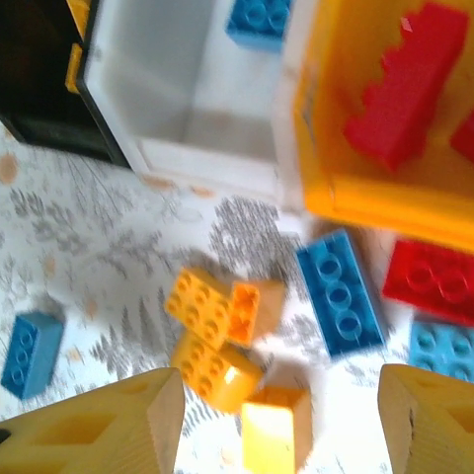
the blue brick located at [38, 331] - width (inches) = 1.4
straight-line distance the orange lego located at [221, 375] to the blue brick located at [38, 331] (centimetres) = 16.4
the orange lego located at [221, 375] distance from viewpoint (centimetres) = 23.7
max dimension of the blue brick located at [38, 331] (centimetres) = 6.9
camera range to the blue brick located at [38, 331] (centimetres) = 29.7
